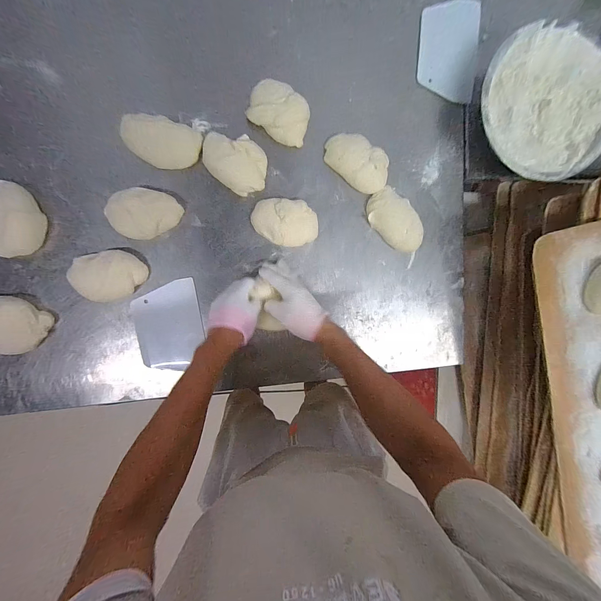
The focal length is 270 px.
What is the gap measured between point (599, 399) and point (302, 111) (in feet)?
2.535

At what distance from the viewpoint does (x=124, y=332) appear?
53.0 centimetres

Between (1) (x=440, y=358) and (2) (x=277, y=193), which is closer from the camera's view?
(2) (x=277, y=193)

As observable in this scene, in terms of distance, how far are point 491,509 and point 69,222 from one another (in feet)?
2.463

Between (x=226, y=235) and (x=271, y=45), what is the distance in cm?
37.5

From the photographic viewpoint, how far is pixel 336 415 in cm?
68.5

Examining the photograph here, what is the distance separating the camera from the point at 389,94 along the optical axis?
0.542m

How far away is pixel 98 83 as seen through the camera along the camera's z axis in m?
0.473

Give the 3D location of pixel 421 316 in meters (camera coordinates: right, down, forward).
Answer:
(0.269, 0.035, 0.591)

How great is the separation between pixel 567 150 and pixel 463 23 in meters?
0.338

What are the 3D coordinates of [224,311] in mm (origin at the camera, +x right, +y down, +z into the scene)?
(-133, 19, 468)

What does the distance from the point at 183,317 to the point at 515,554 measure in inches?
21.81

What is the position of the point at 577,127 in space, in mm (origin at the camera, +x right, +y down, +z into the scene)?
(569, -355, 548)

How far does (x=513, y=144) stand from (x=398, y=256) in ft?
0.977

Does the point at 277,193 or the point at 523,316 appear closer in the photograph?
the point at 277,193

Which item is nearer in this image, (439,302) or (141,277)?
(141,277)

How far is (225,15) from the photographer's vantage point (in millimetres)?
502

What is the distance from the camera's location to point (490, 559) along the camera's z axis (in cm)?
23.1

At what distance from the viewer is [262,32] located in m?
0.511

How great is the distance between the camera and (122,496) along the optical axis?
1.081 feet

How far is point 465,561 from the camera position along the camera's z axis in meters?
0.232
